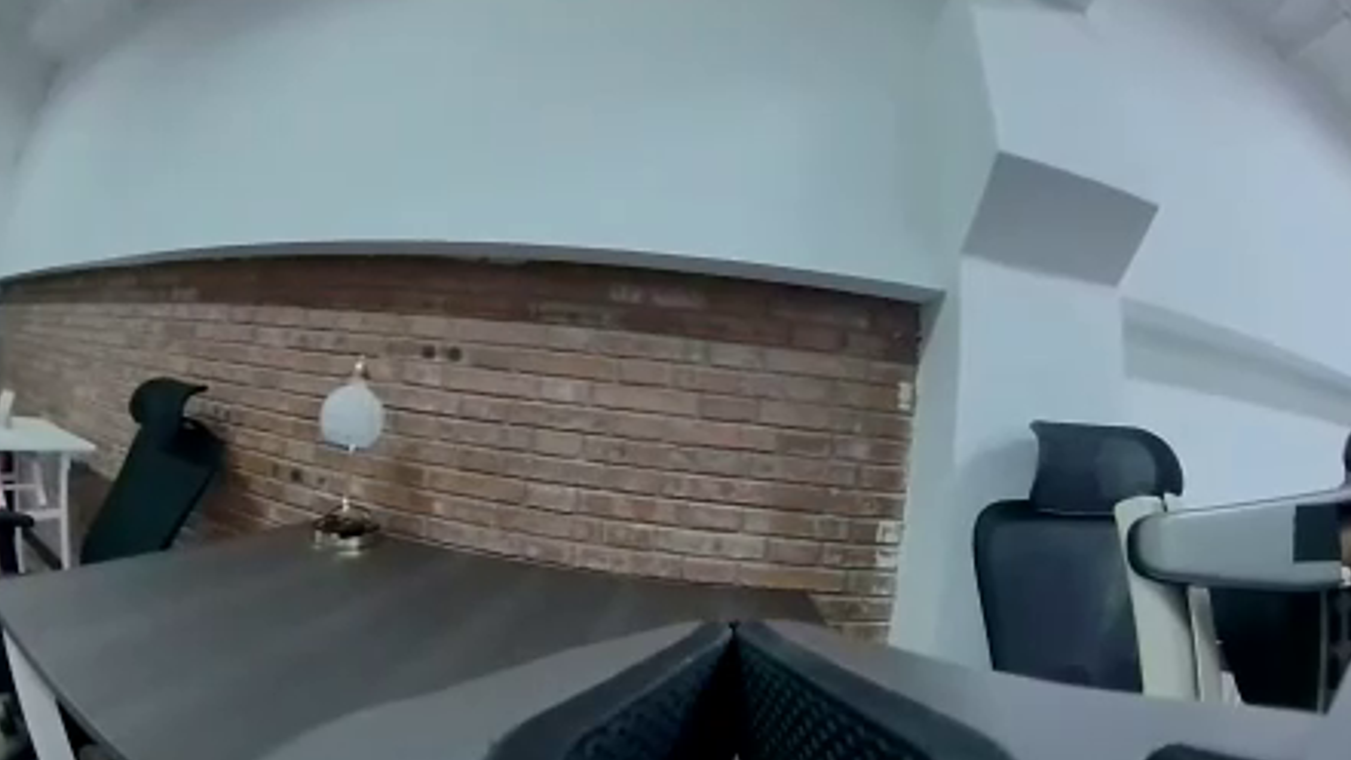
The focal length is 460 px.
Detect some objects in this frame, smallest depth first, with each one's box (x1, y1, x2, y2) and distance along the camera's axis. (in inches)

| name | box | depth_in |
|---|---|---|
| black office chair | [974, 423, 1183, 693] | 26.6 |
| white round lamp | [316, 359, 386, 552] | 30.9 |

